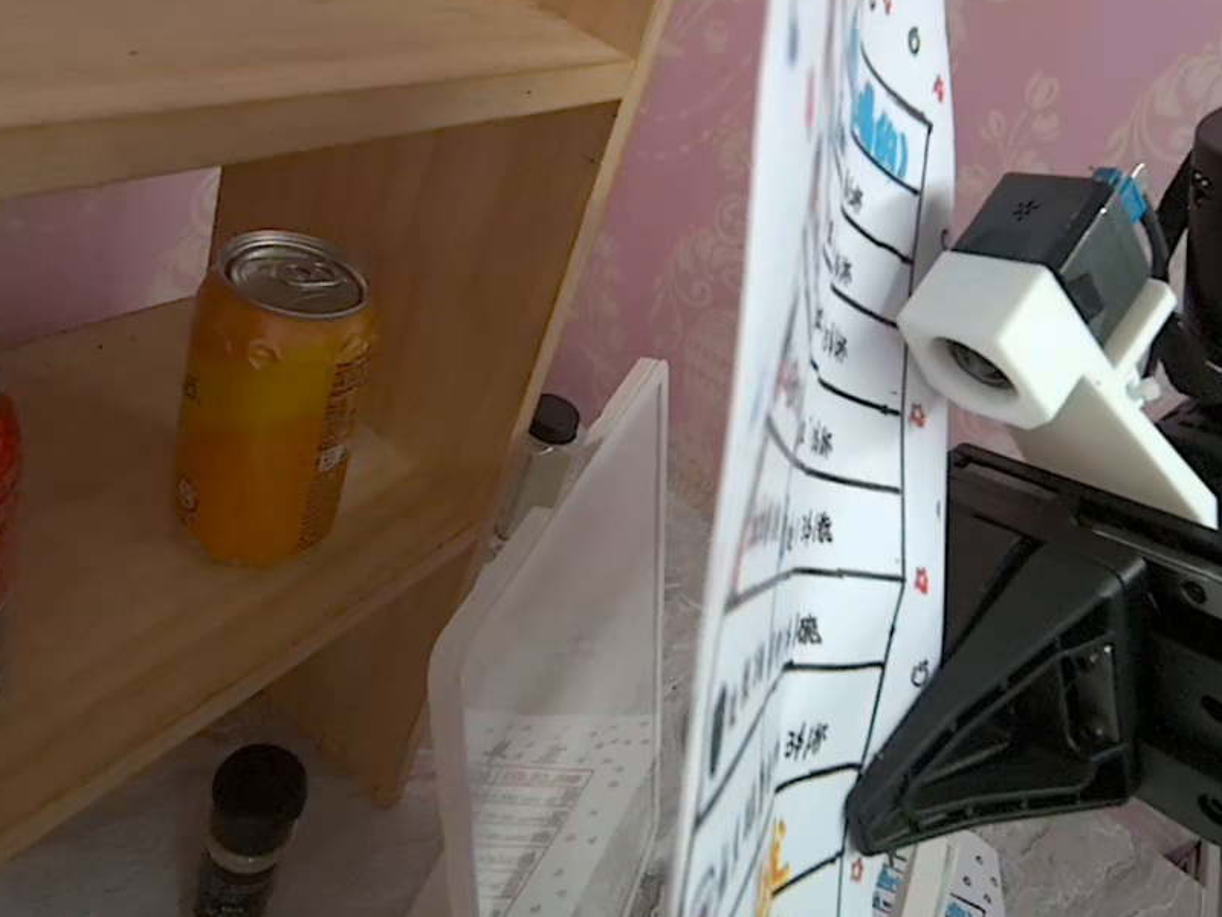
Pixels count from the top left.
**Toward the orange can located at (269, 395), does the small dark bottle located at (246, 832) need to move up or down in the image?
Options: down | up**
up

**Would moving the small dark bottle located at (246, 832) left or right bring it to the horizontal centre of the image?
Options: left | right**
right

**Is the orange can located at (269, 395) too broad to fit between fingers with a 3 cm opening?
Options: No | Yes**
Yes

